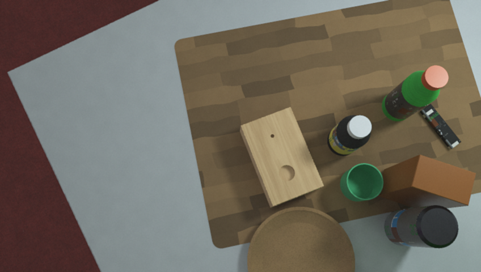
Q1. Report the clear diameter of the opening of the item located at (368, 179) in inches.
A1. 2.0 inches.

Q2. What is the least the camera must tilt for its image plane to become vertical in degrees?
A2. 78°.

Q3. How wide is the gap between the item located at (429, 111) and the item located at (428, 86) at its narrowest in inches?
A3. 0.5 inches.

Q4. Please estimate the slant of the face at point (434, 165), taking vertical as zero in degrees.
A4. 90°.

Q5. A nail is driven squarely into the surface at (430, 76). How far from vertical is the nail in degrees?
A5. 0°.

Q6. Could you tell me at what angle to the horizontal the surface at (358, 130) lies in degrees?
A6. 0°.

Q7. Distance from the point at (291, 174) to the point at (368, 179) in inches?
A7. 4.9 inches.

